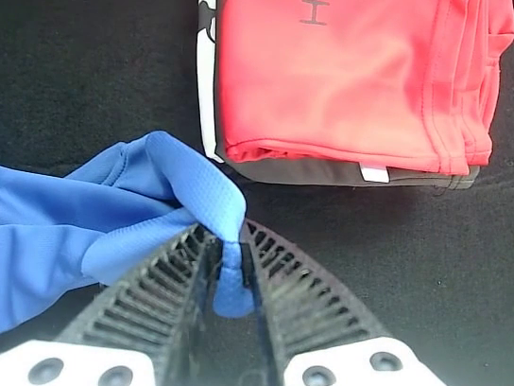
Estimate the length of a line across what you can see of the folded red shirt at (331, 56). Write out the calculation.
Real size ≈ 17.2 cm
Edge pixels: (218, 56), (500, 56)
Size in the image = 500 - 218 = 282 px
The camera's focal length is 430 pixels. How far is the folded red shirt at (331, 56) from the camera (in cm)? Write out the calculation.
Distance from the camera = focal length * real size / size in the image = 430 * 17.2 / 282 = 26.2 cm
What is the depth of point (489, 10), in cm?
26.0
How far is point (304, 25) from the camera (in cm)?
25.0
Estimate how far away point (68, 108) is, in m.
0.287
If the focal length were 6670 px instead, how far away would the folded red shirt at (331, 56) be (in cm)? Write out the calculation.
Distance from the camera = focal length * real size / size in the image = 6670 * 17.2 / 282 = 406.8 cm
